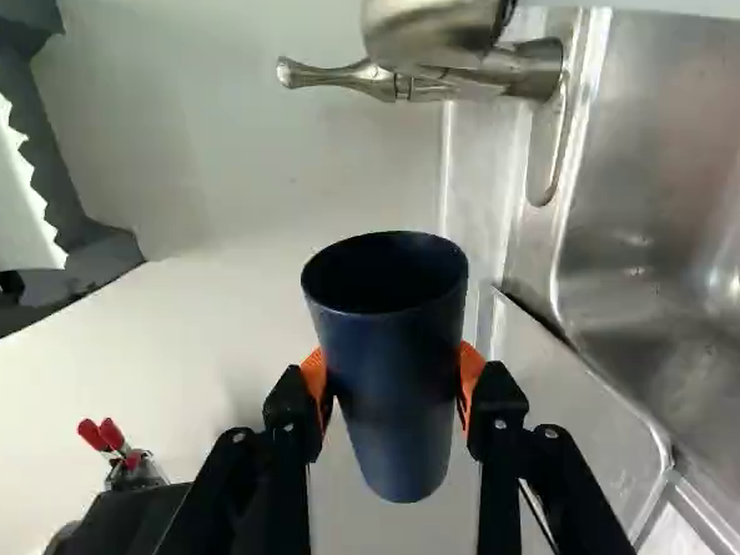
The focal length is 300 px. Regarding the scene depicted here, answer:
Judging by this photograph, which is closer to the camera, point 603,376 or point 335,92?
point 603,376

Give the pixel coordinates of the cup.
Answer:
(393,384)

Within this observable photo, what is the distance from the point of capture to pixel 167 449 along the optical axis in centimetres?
59.8

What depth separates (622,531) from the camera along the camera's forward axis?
0.075 metres

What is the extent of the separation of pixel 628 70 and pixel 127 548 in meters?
0.760

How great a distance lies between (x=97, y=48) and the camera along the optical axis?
1.199ft

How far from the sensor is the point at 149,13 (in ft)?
1.170

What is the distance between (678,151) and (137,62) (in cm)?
59.5

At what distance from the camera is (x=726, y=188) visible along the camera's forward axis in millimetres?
284

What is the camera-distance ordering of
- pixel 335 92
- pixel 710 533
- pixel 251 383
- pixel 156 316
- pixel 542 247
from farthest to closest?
pixel 251 383
pixel 156 316
pixel 335 92
pixel 542 247
pixel 710 533

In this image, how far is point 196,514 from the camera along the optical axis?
9.2 centimetres

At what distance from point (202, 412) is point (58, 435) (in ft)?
0.913

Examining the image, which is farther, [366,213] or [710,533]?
[366,213]

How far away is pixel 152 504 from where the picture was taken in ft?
1.353

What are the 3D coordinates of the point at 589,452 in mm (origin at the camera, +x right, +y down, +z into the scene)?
(228, 181, 280)

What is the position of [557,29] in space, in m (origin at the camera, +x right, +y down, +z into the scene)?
(0.184, -0.244, 0.291)

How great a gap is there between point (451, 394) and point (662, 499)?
246 millimetres

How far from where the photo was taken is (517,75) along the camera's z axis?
28.2cm
